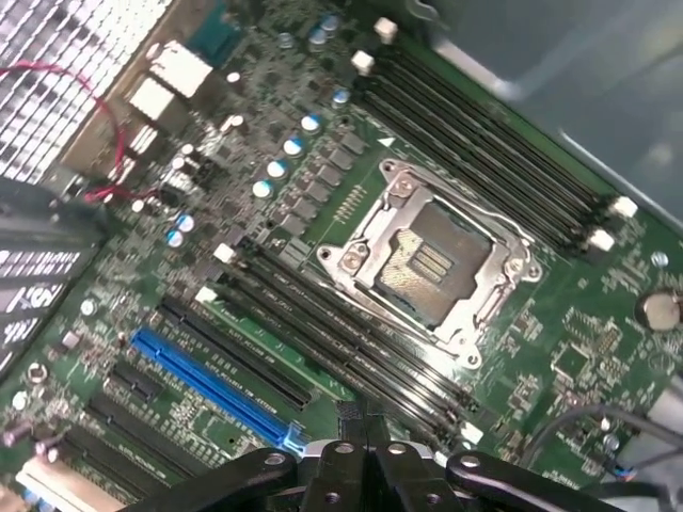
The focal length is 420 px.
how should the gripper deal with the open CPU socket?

Keep the jaws clear of the exposed contacts and touch only the metal frame if needed.

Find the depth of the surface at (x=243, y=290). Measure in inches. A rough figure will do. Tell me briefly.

Around 8 inches.

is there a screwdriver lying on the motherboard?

No, no screwdriver there.

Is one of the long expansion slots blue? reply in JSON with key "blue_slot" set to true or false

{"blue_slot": true}

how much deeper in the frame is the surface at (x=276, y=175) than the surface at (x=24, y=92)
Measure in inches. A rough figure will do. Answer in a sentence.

That's about 3 inches.

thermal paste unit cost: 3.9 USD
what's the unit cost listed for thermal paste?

3.9 USD

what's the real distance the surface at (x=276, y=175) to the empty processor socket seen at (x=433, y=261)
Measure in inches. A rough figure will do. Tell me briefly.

Straight line: 4 inches.

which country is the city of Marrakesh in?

Marrakesh is in Morocco.

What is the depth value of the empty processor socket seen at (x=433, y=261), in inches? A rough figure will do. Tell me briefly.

Around 9 inches.

